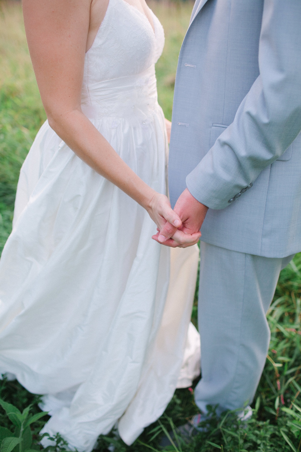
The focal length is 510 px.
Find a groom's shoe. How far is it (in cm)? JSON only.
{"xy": [197, 429], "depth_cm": 139.1}
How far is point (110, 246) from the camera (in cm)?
126.0
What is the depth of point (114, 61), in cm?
113.1
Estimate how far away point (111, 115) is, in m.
1.218
